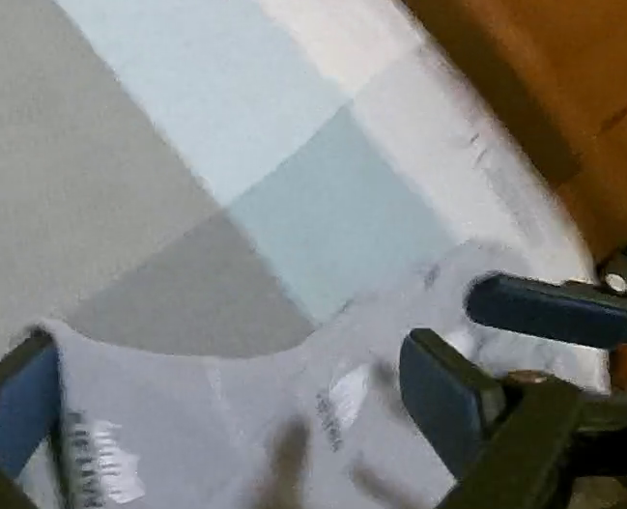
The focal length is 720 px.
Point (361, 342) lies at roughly 0.242m from the camera.
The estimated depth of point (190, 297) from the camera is 0.203m.
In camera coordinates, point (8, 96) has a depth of 0.186m.
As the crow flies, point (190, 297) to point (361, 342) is 0.066m.
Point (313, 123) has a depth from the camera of 0.344m.
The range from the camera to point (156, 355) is 0.170m.
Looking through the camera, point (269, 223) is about 0.259m away.
